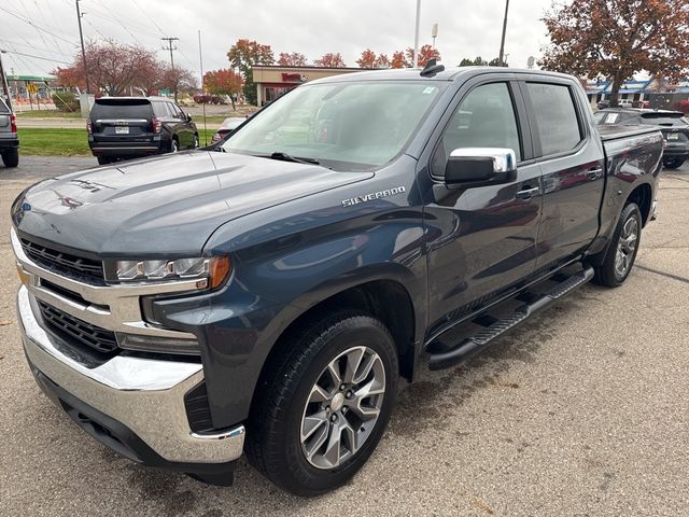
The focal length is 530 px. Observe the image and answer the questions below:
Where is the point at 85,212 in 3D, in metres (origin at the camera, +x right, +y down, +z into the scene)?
(-1.02, -0.18, 2.06)

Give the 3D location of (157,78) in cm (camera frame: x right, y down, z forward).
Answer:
(-1751, -1690, 4928)

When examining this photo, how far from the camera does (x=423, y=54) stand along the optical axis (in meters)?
59.8

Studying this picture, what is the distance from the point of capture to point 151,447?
190 centimetres

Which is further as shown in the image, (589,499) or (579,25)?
(579,25)

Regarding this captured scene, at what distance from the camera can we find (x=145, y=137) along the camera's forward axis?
40.7 ft

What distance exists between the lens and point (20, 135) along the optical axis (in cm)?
2047

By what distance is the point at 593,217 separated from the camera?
4082 millimetres

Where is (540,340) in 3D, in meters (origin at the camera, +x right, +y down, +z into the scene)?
(1.48, 0.62, 3.95)

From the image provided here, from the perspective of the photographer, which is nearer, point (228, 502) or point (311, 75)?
point (228, 502)

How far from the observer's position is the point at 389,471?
2.53m

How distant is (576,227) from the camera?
12.7 ft

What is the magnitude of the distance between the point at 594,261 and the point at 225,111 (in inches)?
2009

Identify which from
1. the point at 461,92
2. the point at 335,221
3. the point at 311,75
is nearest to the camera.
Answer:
the point at 335,221

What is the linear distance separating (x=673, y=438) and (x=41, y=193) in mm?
3413

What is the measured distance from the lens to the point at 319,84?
3.68 m

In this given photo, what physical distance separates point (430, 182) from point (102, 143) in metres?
11.6

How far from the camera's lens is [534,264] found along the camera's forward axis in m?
3.50

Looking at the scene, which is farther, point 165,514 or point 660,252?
point 660,252

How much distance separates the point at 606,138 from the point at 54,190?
13.3 feet

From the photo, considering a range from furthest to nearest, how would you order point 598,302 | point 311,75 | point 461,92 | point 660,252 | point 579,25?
point 311,75 → point 579,25 → point 660,252 → point 598,302 → point 461,92

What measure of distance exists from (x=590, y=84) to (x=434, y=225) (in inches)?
2300

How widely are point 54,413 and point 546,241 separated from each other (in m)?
3.18
